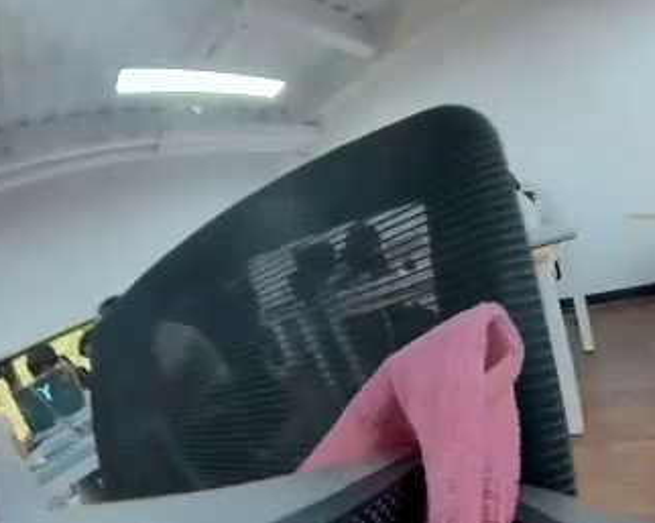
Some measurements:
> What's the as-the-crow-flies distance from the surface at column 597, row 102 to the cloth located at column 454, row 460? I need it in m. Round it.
About 2.37 meters
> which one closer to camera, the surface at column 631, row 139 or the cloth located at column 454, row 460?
The cloth located at column 454, row 460
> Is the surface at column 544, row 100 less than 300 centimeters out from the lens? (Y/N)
Y
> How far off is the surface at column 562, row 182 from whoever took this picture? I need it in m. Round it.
About 1.68 meters
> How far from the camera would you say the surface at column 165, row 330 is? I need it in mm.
About 267 millimeters
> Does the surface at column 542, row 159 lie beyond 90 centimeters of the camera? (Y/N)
Y
